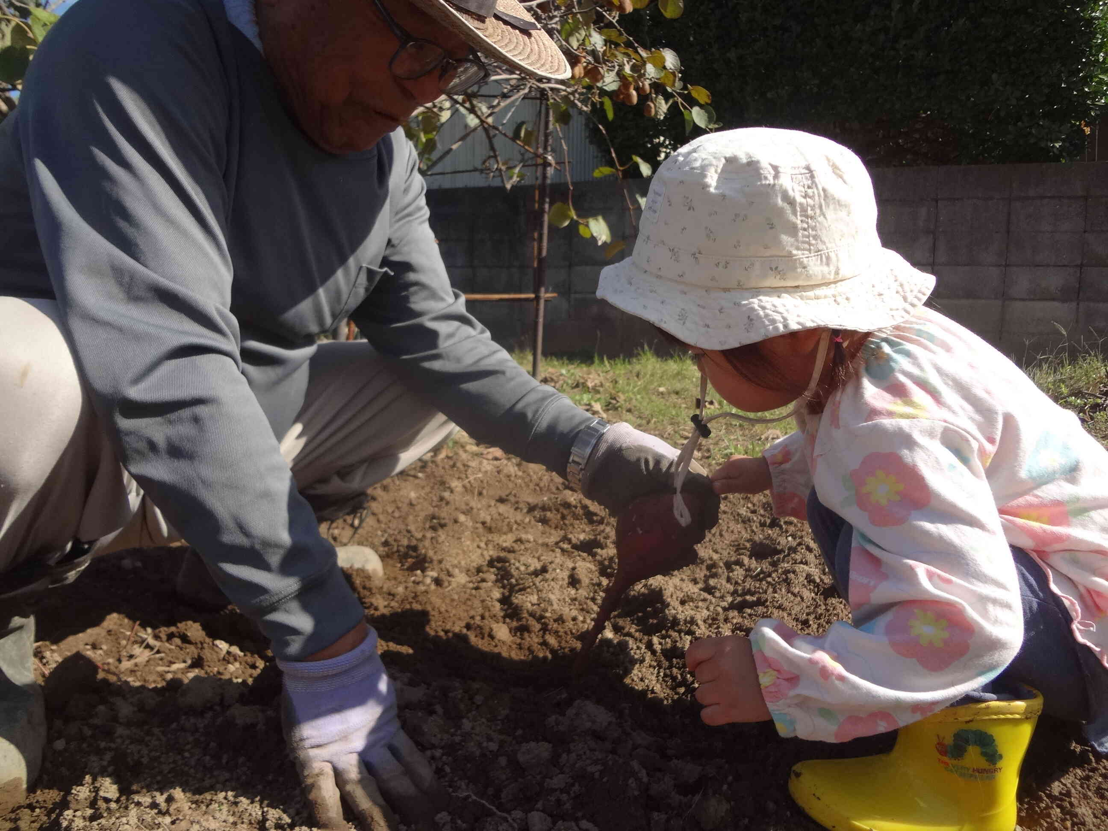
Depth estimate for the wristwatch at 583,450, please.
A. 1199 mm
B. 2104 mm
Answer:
A.
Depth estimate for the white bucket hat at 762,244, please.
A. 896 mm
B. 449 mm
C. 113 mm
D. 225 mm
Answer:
A.
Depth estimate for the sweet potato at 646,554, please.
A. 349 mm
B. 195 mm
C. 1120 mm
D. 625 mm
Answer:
C.
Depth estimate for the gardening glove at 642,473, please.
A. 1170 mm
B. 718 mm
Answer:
A.
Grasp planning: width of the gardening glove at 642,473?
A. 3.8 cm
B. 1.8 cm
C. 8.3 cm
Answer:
C.
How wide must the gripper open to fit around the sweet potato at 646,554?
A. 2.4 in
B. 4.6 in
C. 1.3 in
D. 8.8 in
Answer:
A.
